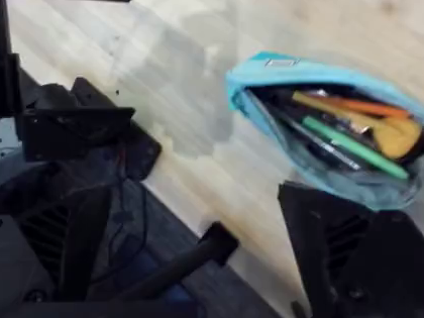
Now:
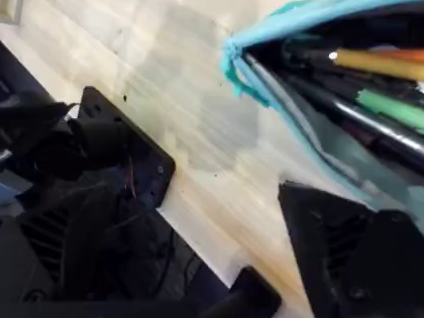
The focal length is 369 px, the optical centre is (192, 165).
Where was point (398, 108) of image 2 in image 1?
[324, 128]
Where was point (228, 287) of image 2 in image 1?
[200, 236]
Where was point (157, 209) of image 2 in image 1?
[143, 181]
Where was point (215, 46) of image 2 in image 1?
[203, 66]
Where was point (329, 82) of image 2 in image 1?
[288, 109]
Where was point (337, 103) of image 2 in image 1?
[292, 122]
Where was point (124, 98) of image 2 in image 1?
[117, 92]
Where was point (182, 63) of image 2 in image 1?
[174, 73]
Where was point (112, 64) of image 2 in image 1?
[106, 62]
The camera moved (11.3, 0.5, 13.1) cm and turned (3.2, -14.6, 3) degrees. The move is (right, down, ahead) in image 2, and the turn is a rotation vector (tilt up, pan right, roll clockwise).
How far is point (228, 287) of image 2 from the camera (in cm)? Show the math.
Same point in image 1: (200, 236)
Lens distortion: small
With the camera's turn undone = (200, 236) rotated by (-3.2, 14.6, -3) degrees = (302, 258)
Disparity in x = 302 - 228 = 74 px
Pixels from centre = 302 - 192 = 110 px
Depth = (focal length × move right - pixels from centre × move ahead) / disparity = (369 × 11.3 - 110 × 13.1) / 74 = (4169.7 - 1441) / 74 = 2728.7 / 74 = 36.9 cm
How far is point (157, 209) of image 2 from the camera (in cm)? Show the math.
Same point in image 1: (143, 181)
Lens distortion: small
With the camera's turn undone = (143, 181) rotated by (-3.2, 14.6, -3) degrees = (239, 202)
Disparity in x = 239 - 157 = 82 px
Pixels from centre = 239 - 192 = 47 px
Depth = (focal length × move right - pixels from centre × move ahead) / disparity = (369 × 11.3 - 47 × 13.1) / 82 = (4169.7 - 615.7) / 82 = 3554 / 82 = 43.3 cm
